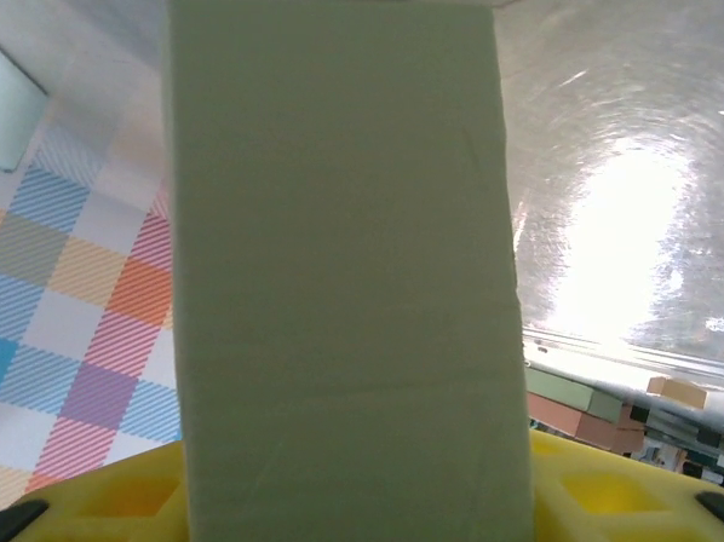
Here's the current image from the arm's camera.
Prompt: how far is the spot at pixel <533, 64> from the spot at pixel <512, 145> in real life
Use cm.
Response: 3.1 cm

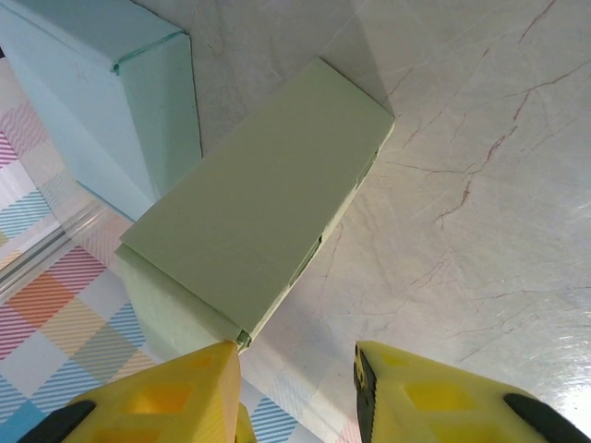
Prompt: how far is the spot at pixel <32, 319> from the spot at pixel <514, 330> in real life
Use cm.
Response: 83.2 cm

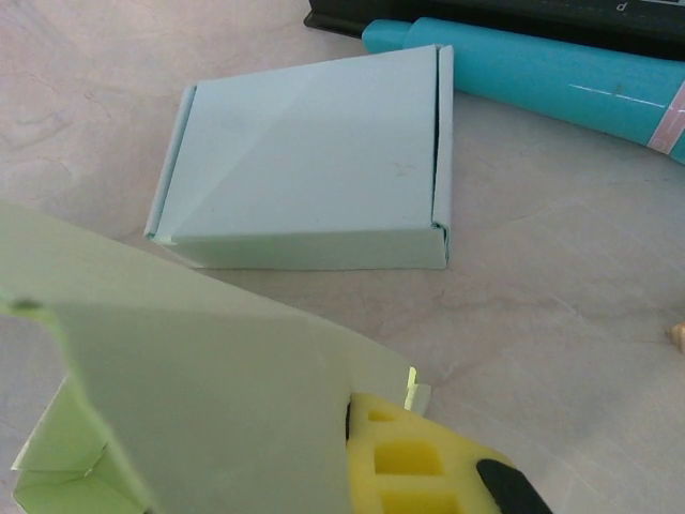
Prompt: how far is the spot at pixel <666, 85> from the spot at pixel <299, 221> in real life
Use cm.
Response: 16.3 cm

